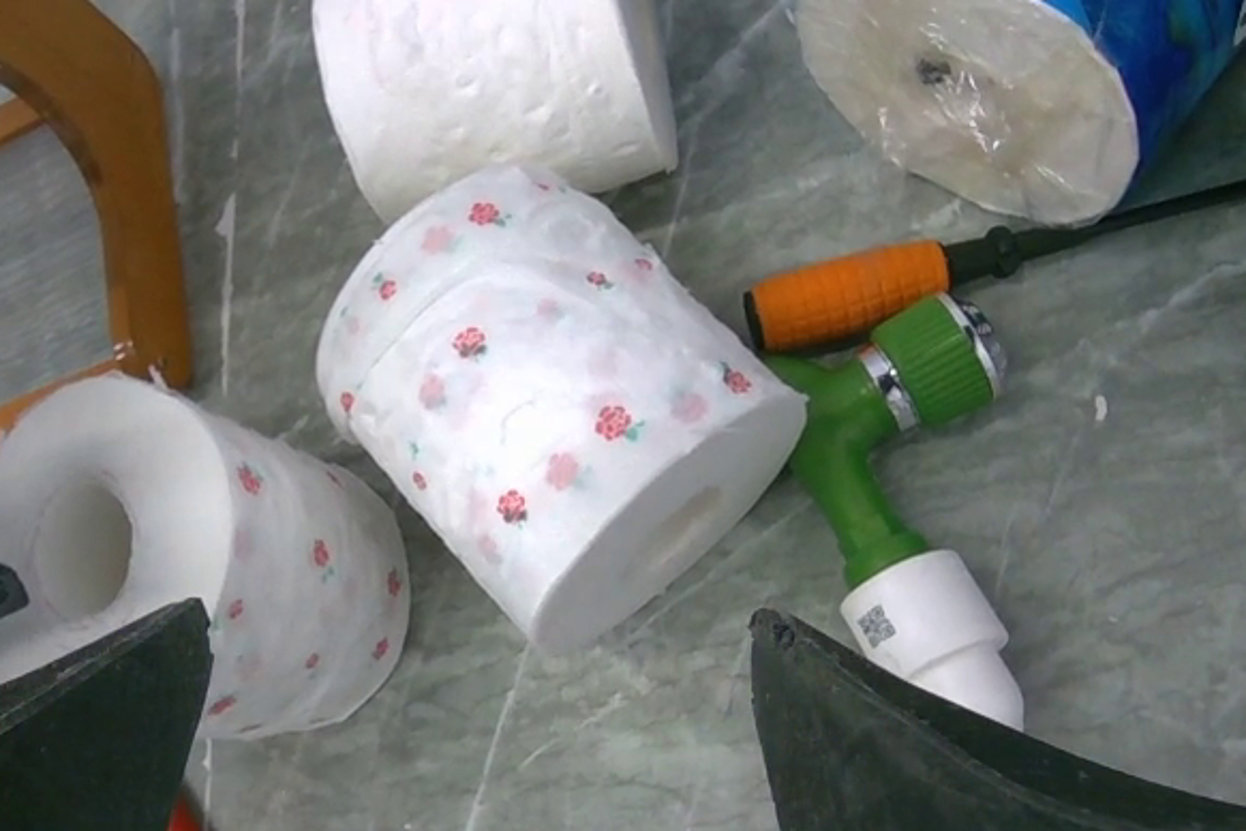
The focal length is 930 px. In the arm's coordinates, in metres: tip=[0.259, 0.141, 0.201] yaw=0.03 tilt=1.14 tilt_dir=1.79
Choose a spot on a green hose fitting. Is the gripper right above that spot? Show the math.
Green hose fitting: pixel (921, 375)
Going straight down, the gripper lands at: (705, 680)
Gap right in the picture ≈ 0.077 m
Gap up in the picture ≈ 0.089 m
Picture right, in the arm's axes = (cos(yaw), sin(yaw)) = (cos(0.03), sin(0.03)) = (1.000, 0.030)
Picture up, in the arm's axes = (-sin(yaw), cos(yaw)) = (-0.030, 1.000)
Move = gap right * picture right + gap up * picture up = 0.077 * (1.000, 0.030) + 0.089 * (-0.030, 1.000) = (0.074, 0.091) m
Target = tip + move = (0.259, 0.141) + (0.074, 0.091) = (0.333, 0.232) m
Distance to move = sqrt(0.074^2 + 0.091^2) = 0.117 m
Lined up (within 0.02 m)? 0.117 >= 0.02, so no
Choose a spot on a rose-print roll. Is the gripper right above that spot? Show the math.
Rose-print roll: pixel (146, 508)
Going straight down, the gripper lands at: (705, 680)
Gap right in the picture ≈ -0.140 m
Gap up in the picture ≈ 0.047 m
Picture right, in the arm's axes = (cos(yaw), sin(yaw)) = (cos(0.03), sin(0.03)) = (1.000, 0.030)
Picture up, in the arm's axes = (-sin(yaw), cos(yaw)) = (-0.030, 1.000)
Move = gap right * picture right + gap up * picture up = -0.140 * (1.000, 0.030) + 0.047 * (-0.030, 1.000) = (-0.141, 0.043) m
Target = tip + move = (0.259, 0.141) + (-0.141, 0.043) = (0.118, 0.184) m
Distance to move = sqrt((-0.141)^2 + 0.043^2) = 0.147 m
Lined up (within 0.02 m)? 0.147 >= 0.02, so no
